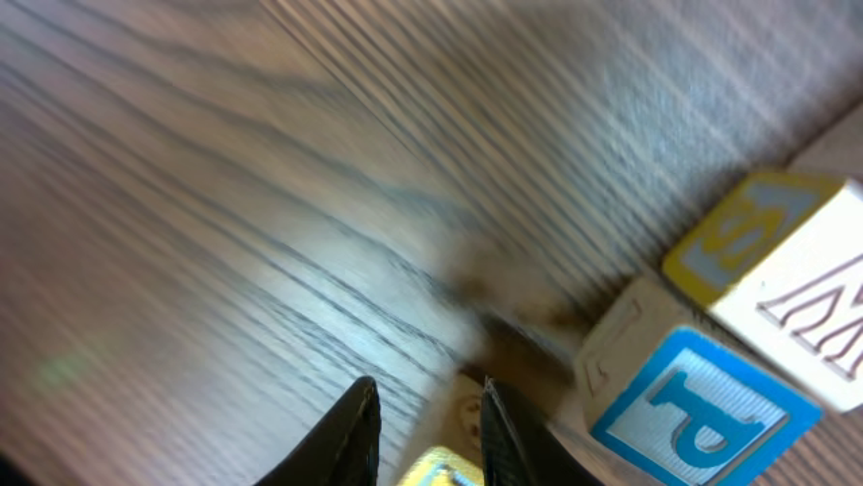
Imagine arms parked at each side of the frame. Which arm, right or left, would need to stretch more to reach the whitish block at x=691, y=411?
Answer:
Left
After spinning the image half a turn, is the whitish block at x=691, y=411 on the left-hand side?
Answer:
Yes
